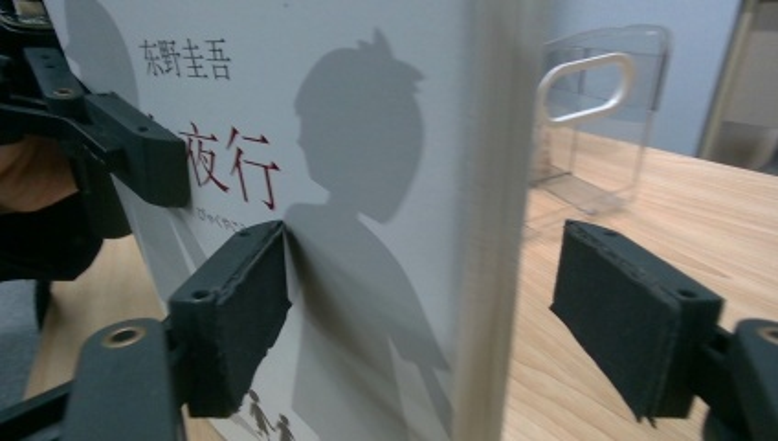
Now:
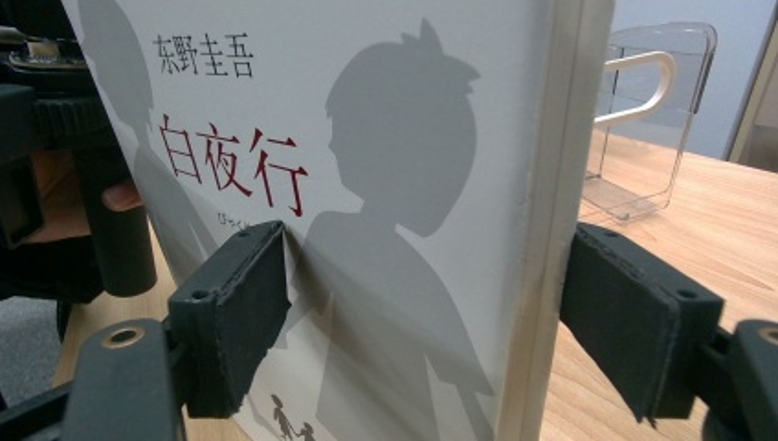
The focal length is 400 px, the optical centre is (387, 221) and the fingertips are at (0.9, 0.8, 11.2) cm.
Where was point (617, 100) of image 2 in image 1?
[584, 99]
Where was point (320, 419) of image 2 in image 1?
[295, 410]
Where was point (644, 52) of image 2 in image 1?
[603, 53]
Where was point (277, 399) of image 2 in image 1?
[254, 394]
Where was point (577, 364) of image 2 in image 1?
[546, 356]
